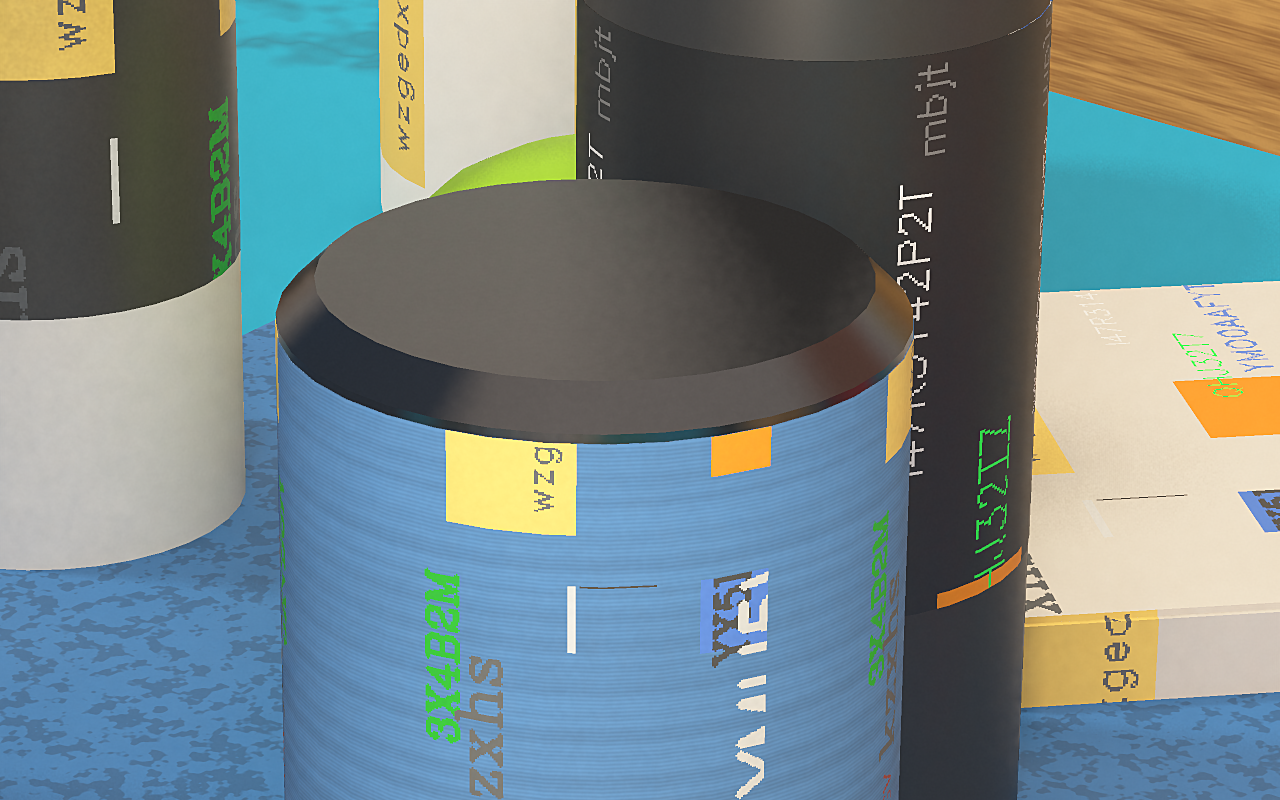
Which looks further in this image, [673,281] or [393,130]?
[393,130]

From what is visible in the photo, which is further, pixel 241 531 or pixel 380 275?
pixel 241 531

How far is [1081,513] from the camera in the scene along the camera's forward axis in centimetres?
72.1

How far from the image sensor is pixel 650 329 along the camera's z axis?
493 millimetres

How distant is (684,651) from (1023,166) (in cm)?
14.4

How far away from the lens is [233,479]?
2.461 ft

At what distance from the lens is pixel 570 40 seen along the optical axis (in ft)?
2.681

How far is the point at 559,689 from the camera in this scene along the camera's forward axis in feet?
1.604

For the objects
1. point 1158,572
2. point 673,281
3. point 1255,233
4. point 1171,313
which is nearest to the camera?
point 673,281

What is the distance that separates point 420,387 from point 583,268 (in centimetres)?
3.2

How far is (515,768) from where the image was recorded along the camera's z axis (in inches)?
19.42

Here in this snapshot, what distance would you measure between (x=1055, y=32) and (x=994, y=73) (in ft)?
2.022

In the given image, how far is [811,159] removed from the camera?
1.964ft

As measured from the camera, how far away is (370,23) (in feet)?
3.202

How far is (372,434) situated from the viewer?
487 mm

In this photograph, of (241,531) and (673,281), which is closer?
(673,281)

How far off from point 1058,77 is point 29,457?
53.8cm

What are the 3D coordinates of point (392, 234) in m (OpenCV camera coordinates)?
(-0.026, -0.017, 0.518)

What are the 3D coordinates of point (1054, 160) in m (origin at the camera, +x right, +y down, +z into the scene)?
(0.076, -0.044, 0.905)

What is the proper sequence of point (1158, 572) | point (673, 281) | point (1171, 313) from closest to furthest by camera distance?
point (673, 281)
point (1158, 572)
point (1171, 313)

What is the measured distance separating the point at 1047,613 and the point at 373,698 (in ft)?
0.682

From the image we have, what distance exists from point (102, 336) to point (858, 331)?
0.246 metres

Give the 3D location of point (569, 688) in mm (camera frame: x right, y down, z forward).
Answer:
(-7, 29, 489)
